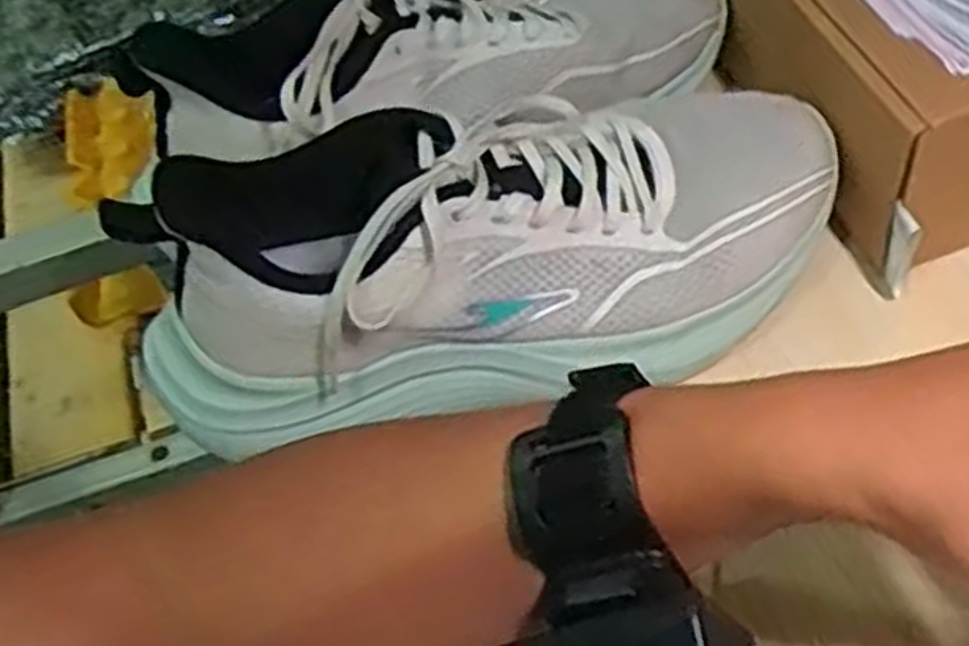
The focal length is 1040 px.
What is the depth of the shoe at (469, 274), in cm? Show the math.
Opposite edges: (150, 320), (835, 195)
Actual size across the view ≈ 26.8 cm
Size in the image = √((835 − 150)² + (320 − 195)²) = 696 px
Depth = focal length × actual size / size in the image = 1040 × 26.8 / 696 = 40.0 cm
